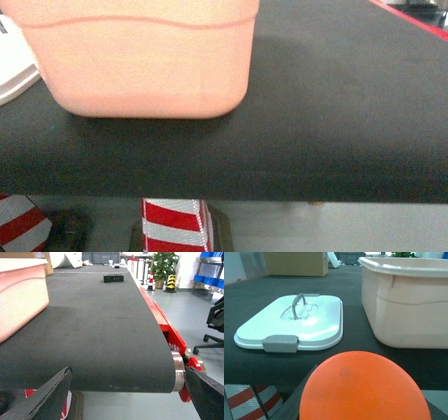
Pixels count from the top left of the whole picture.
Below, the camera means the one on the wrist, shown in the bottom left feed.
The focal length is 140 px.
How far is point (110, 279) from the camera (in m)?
0.950
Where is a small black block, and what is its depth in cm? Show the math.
Location: (113, 277)
Endpoints: (103, 278), (123, 277)
Apparent size = √((123 − 103)² + (278 − 277)²) = 20 px
True size ≈ 14.1 cm
Distance from the camera = focal length × true size ÷ apparent size = 140 × 14.1 ÷ 20 = 98.7 cm
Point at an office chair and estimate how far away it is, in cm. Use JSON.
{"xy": [215, 322], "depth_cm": 139.7}
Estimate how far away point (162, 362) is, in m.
0.273
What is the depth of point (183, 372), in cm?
27.5
